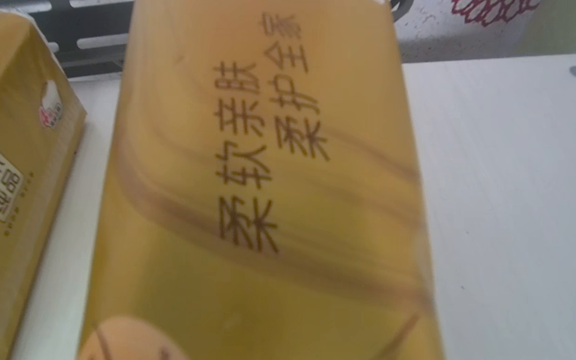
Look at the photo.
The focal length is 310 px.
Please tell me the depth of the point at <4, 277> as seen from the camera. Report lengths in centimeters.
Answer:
12.3 centimeters.
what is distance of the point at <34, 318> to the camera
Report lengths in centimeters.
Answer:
13.7 centimeters.
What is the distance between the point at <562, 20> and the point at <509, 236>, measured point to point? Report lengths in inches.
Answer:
8.9 inches.
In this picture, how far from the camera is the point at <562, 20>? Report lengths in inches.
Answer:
11.5 inches.
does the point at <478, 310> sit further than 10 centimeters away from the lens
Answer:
Yes.
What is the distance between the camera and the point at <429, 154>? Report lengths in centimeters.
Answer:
20.3 centimeters.
